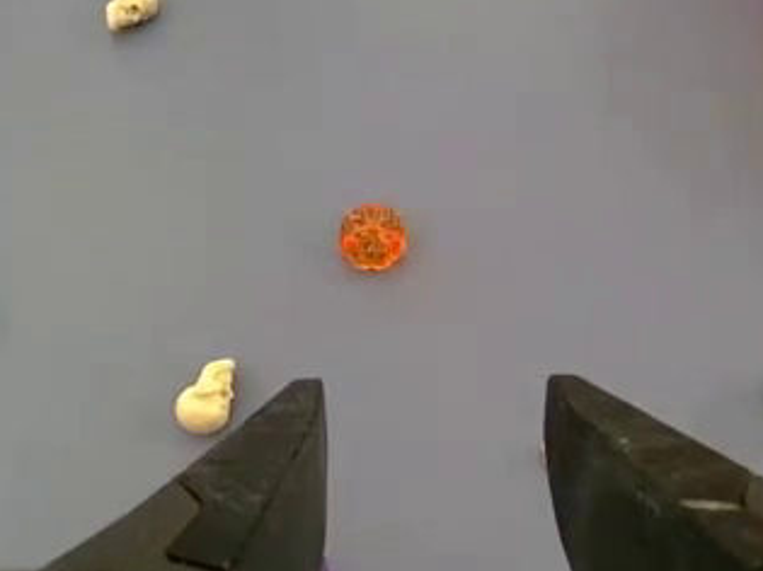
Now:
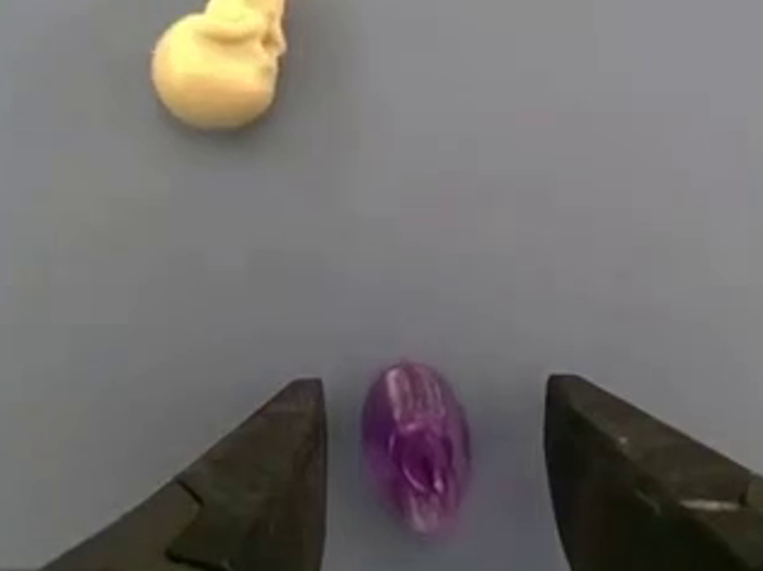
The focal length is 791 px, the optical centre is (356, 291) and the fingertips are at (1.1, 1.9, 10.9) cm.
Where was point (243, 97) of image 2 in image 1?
[212, 418]
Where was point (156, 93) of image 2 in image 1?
[177, 421]
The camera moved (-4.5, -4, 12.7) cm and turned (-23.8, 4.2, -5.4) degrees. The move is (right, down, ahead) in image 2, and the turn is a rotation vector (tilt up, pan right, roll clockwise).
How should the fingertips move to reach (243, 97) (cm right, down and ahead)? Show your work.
Match in image 1: (212, 418)
Lens distortion: small
Corrected for the turn = (212, 418) rotated by (23.8, -4.2, 5.4) degrees = (150, 66)
Disparity in x = 150 - 243 = -93 px
Pixels from centre = 150 - 356 = -206 px
Depth = (focal length · move right - pixels from centre · move ahead) / disparity = (791 · (-4.5) - (-206) · 12.7) / (-93) = (-3559.5 - (-2616.2)) / (-93) = -943.3 / (-93) = 10.1 cm
Right of the camera = (x - centre x) · depth / focal length = (243 - 356) · 10.1 / 791 = -1.4 cm
Down from the camera = (y - centre y) · depth / focal length = (97 - 291) · 10.1 / 791 = -2.5 cm
Offset = (right, down, depth) - fingertips = (-1.4, -2.5, 10.1) - (1.1, 1.9, 10.9) = (-2.5, -4.4, -0.8) cm
Between the fingers? no
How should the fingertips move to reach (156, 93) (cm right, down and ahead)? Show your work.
Match in image 1: (177, 421)
Lens distortion: small
Corrected for the turn = (177, 421) rotated by (23.8, -4.2, 5.4) degrees = (113, 65)
Disparity in x = 113 - 156 = -43 px
Pixels from centre = 113 - 356 = -243 px
Depth = (focal length · move right - pixels from centre · move ahead) / disparity = (791 · (-4.5) - (-243) · 12.7) / (-43) = (-3559.5 - (-3086.1)) / (-43) = -473.4 / (-43) = 11.0 cm
Right of the camera = (x - centre x) · depth / focal length = (156 - 356) · 11.0 / 791 = -2.8 cm
Down from the camera = (y - centre y) · depth / focal length = (93 - 291) · 11.0 / 791 = -2.8 cm
Offset = (right, down, depth) - fingertips = (-2.8, -2.8, 11.0) - (1.1, 1.9, 10.9) = (-3.9, -4.7, 0.1) cm
Between the fingers? no
